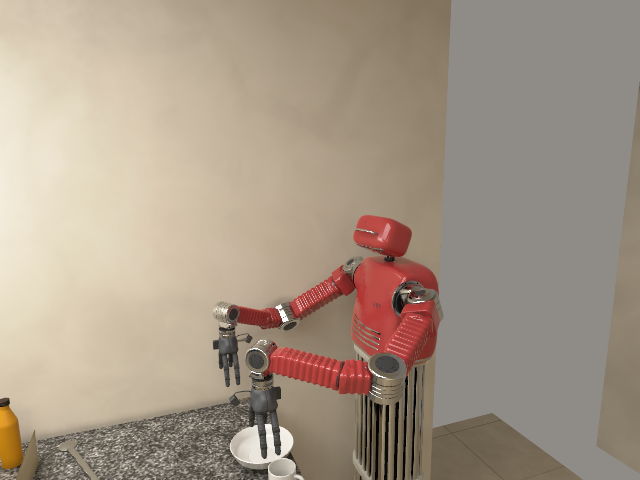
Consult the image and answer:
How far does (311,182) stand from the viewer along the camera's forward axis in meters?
1.919

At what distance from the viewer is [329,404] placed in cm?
214.0

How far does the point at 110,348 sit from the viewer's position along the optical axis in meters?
1.742

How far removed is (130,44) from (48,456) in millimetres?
1474

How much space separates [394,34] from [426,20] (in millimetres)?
171

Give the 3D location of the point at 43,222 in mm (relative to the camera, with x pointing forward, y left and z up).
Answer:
(1590, 961, 61)

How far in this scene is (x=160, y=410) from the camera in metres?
1.854

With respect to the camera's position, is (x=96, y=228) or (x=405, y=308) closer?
(x=405, y=308)

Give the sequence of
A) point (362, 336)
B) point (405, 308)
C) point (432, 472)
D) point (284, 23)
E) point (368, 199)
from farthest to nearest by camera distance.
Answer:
1. point (432, 472)
2. point (368, 199)
3. point (284, 23)
4. point (362, 336)
5. point (405, 308)

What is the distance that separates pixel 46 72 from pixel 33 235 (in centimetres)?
55.1

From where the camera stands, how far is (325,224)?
6.478 feet

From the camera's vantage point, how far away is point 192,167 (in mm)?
1736

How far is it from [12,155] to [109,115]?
13.19 inches

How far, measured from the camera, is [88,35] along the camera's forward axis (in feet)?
5.060

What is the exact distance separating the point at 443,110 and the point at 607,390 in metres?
2.249

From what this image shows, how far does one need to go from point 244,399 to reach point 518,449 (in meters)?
2.606

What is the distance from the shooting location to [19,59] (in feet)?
4.873

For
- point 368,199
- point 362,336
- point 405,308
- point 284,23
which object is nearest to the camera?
point 405,308

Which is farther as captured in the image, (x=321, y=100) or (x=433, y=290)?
(x=321, y=100)

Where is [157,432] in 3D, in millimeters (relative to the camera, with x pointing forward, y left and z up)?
(1749, 621, -736)

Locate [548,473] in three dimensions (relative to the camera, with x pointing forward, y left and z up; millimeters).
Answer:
(2844, -1420, -1452)

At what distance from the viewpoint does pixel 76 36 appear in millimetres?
1531

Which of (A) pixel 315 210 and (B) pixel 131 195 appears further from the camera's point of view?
(A) pixel 315 210
